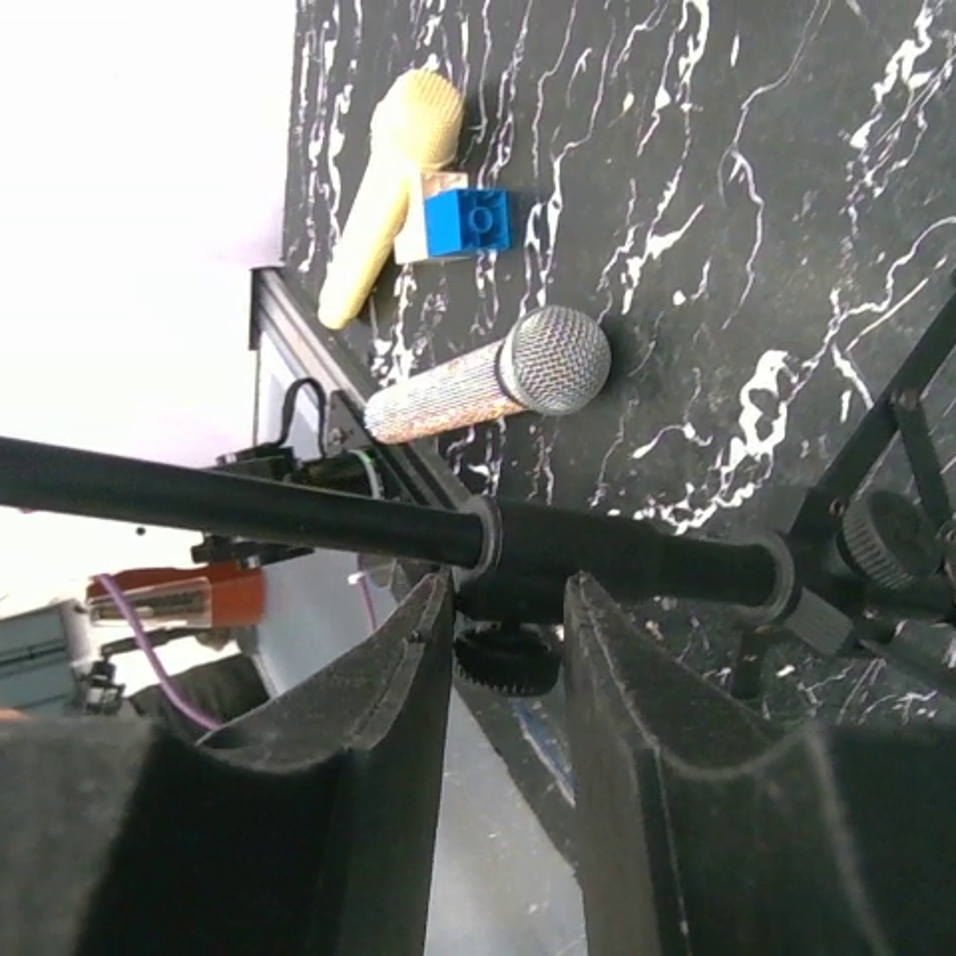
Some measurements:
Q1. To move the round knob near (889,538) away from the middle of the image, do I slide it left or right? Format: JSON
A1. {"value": "right"}

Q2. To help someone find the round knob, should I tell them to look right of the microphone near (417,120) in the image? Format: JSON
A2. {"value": "yes"}

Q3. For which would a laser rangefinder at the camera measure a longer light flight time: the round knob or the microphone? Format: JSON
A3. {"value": "the microphone"}

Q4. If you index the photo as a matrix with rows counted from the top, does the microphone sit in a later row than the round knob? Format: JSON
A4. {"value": "no"}

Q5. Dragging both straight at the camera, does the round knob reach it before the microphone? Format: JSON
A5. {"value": "yes"}

